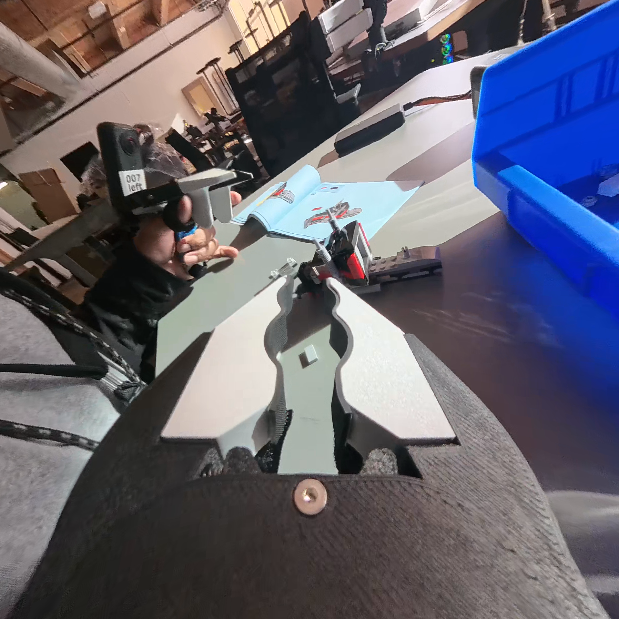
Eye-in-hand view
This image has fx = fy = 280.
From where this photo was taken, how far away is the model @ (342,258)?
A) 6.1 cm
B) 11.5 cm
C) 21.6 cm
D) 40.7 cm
C
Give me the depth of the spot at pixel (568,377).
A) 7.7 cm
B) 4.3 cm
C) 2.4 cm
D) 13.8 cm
D
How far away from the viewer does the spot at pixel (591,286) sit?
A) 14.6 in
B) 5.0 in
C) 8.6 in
B
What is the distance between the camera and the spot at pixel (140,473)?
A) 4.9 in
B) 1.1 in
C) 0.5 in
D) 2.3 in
D
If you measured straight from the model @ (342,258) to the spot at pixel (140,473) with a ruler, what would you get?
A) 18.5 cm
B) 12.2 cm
A
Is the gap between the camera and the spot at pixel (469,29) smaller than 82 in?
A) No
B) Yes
B
